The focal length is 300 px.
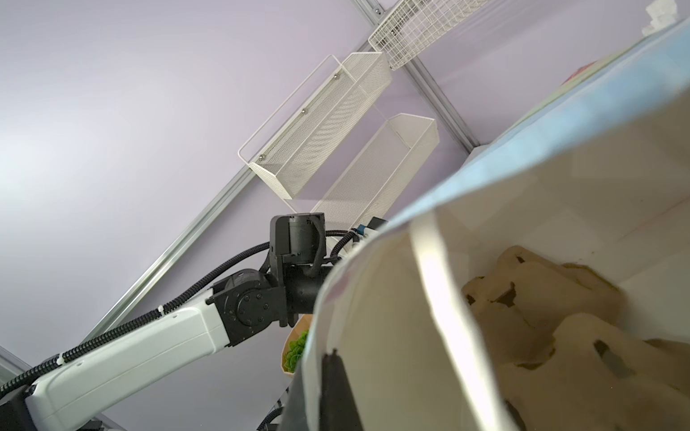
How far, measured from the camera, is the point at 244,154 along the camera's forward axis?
0.644 meters

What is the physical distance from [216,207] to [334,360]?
1.951 ft

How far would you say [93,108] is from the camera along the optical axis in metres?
0.527

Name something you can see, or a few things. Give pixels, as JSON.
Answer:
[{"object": "brown pulp cup carrier", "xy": [567, 334]}]

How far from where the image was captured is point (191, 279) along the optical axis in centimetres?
60.9

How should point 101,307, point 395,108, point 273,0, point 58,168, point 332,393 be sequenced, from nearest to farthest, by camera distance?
1. point 332,393
2. point 58,168
3. point 101,307
4. point 273,0
5. point 395,108

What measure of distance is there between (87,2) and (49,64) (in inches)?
5.24

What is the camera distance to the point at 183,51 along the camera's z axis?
0.584 meters

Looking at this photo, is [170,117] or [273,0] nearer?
[170,117]

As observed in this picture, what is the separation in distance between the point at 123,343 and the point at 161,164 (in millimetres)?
388

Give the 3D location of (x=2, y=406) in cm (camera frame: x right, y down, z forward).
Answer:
(-29.9, 15.6, 24.4)

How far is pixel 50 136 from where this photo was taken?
1.650 ft

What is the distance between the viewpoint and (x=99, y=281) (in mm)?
547

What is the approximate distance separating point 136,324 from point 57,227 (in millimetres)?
378

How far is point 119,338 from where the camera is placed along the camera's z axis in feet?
0.993

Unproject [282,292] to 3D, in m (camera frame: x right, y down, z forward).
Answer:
(-0.073, 0.082, 0.347)

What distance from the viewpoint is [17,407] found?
249 millimetres
